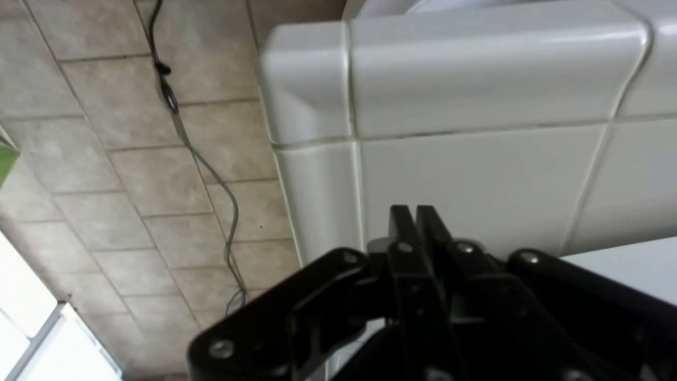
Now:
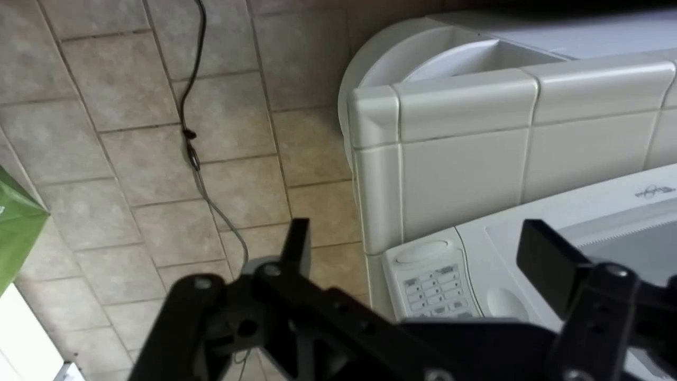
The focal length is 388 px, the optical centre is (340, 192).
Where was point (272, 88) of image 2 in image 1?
[259, 15]
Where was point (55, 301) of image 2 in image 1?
[41, 242]
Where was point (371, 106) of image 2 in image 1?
[291, 67]
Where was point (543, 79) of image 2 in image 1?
[661, 25]
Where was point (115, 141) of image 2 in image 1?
[79, 72]
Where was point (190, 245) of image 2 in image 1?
[175, 195]
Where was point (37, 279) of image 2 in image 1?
[20, 220]
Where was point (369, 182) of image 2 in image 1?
[302, 202]
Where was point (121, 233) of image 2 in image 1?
[99, 178]
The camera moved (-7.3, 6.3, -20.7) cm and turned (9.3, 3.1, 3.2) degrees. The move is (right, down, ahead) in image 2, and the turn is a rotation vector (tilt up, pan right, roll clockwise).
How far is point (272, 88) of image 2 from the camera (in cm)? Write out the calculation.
Match in image 1: (259, 15)
Lens distortion: small
With the camera's turn undone = (259, 15) rotated by (-9.3, -3.1, -3.2) degrees = (234, 90)
Disparity in x = 234 − 272 = -38 px
Pixels from centre = 234 − 340 = -106 px
Depth = (focal length × move right − pixels from centre × move ahead) / disparity = (388 × (-7.3) − (-106) × (-20.7)) / (-38) = (-2832.4 − 2194.2) / (-38) = -5026.6 / (-38) = 132.3 cm
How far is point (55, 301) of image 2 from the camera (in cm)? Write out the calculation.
Match in image 1: (41, 242)
Lens distortion: small
With the camera's turn undone = (41, 242) rotated by (-9.3, -3.1, -3.2) degrees = (-2, 331)
Disparity in x = -2 − 55 = -57 px
Pixels from centre = -2 − 340 = -342 px
Depth = (focal length × move right − pixels from centre × move ahead) / disparity = (388 × (-7.3) − (-342) × (-20.7)) / (-57) = (-2832.4 − 7079.4) / (-57) = -9911.8 / (-57) = 173.9 cm
